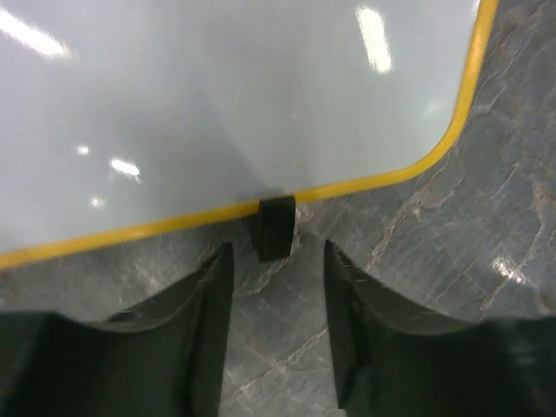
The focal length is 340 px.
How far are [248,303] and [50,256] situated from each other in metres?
0.090

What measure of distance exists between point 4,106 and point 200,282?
0.389 feet

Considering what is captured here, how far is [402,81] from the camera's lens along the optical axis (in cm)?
16.7

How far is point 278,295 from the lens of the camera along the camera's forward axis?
0.540ft

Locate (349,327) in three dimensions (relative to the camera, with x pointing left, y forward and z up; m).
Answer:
(-0.017, 0.088, -0.030)

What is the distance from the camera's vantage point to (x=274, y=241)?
0.148 meters

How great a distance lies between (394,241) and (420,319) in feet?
0.349

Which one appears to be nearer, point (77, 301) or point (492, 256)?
point (77, 301)

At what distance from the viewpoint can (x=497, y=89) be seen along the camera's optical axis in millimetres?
176

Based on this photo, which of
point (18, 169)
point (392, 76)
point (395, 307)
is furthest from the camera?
point (392, 76)

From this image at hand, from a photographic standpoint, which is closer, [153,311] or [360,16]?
[153,311]

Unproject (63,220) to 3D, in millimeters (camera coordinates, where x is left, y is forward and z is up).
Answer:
(95, 147, -5)

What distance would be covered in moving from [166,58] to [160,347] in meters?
0.130

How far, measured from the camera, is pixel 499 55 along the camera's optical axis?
0.175 metres

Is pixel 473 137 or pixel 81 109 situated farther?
pixel 473 137

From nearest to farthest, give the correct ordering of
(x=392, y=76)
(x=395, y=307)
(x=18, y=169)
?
(x=395, y=307) → (x=18, y=169) → (x=392, y=76)

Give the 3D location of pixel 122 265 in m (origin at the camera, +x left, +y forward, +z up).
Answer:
(0.072, 0.152, -0.025)

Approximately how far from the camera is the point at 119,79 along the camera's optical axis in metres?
0.147

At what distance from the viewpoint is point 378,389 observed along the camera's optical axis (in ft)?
0.215

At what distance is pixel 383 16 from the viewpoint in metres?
0.164

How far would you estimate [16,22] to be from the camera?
13.9cm

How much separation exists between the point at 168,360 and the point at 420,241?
144 mm
